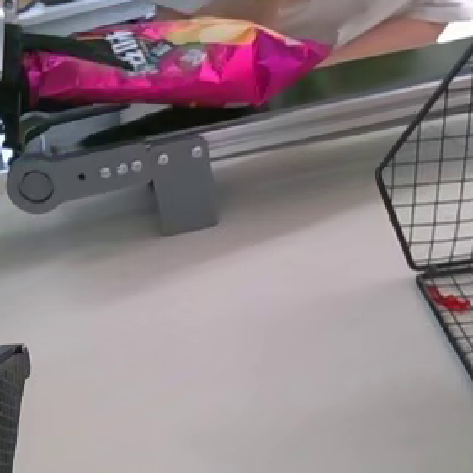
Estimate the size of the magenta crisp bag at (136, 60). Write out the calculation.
Actual size ≈ 20.3 cm
Edges: (24, 58), (317, 64)
Apparent size = √((317 − 24)² + (64 − 58)²) = 293 px
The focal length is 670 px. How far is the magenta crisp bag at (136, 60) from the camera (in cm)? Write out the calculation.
Distance from the camera = focal length × actual size / apparent size = 670 × 20.3 / 293 = 46.4 cm
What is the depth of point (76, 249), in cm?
50.0
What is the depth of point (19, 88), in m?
0.426
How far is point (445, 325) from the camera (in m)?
0.353
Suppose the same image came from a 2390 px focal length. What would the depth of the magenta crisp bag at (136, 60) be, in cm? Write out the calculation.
Distance from the camera = focal length × actual size / apparent size = 2390 × 20.3 / 293 = 165.6 cm
